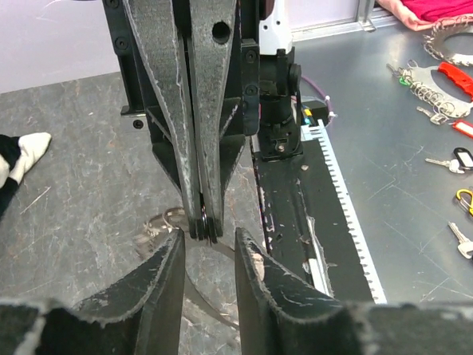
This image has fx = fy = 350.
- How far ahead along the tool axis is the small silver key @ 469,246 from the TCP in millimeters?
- 137 millimeters.
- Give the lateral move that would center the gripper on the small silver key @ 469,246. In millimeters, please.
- 326 millimeters right.
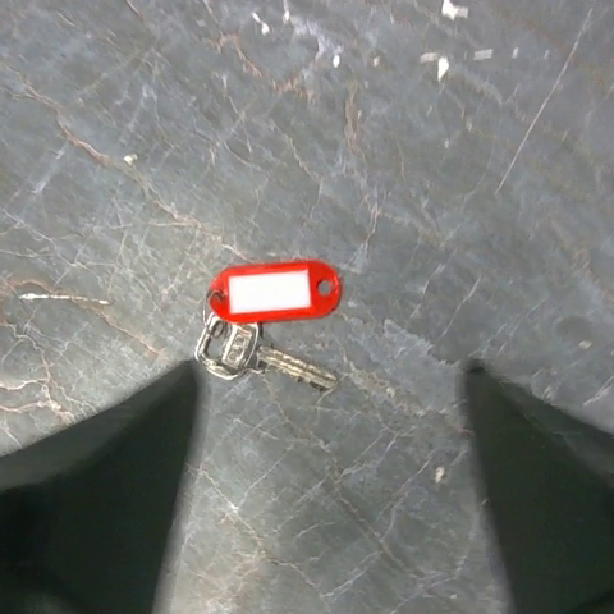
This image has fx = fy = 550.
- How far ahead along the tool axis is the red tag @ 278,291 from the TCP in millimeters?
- 55 millimeters.
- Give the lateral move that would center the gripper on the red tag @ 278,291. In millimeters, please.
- 21 millimeters left.
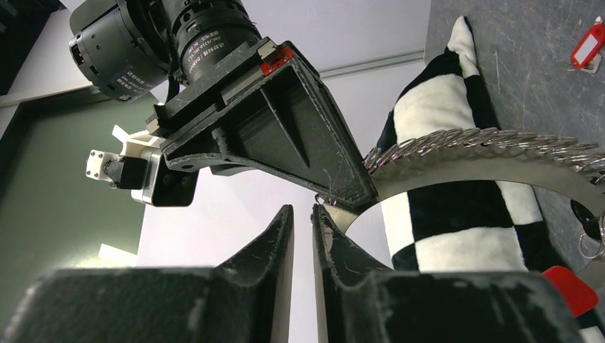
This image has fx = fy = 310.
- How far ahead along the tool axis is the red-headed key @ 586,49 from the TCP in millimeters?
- 215 millimeters.
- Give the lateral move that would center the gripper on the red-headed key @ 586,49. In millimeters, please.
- 291 millimeters right.
